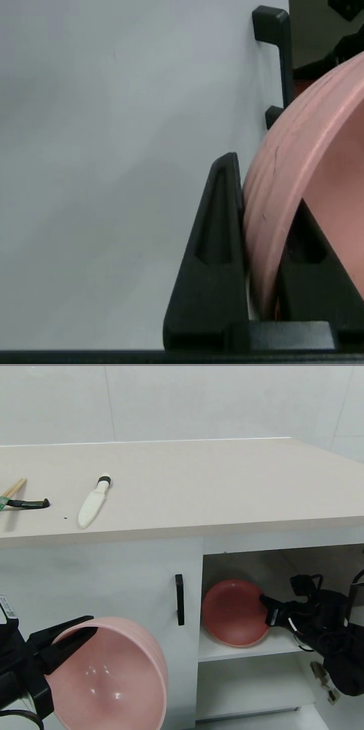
Q1. closer one? the spot at column 318, row 44 / the spot at column 321, row 295
1) the spot at column 318, row 44 2) the spot at column 321, row 295
A1. 2

Q2. closer one? the spot at column 33, row 174 / the spot at column 319, row 290
1) the spot at column 319, row 290 2) the spot at column 33, row 174
A2. 1

Q3. closer one? the spot at column 331, row 274 / the spot at column 66, row 80
1) the spot at column 331, row 274 2) the spot at column 66, row 80
A3. 1

